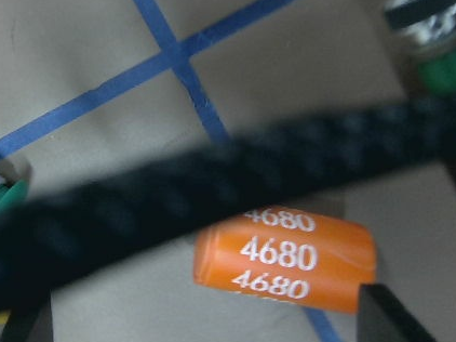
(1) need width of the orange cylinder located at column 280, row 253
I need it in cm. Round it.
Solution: 4 cm
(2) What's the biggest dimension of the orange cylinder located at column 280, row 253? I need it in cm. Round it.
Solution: 8 cm
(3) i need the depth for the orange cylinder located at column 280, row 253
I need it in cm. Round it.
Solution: 23 cm
